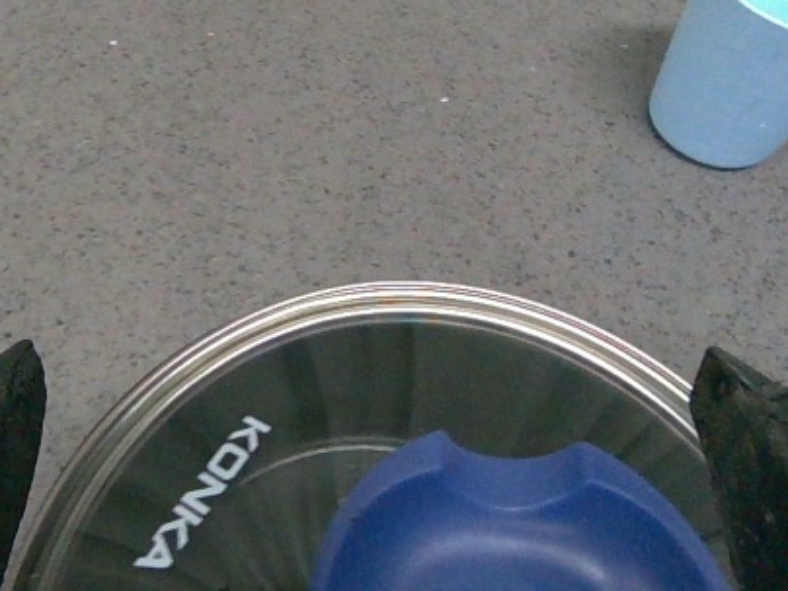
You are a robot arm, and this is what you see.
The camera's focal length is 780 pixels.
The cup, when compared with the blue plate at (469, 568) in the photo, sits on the right.
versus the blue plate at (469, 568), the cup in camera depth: farther
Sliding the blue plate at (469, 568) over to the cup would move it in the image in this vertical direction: up.
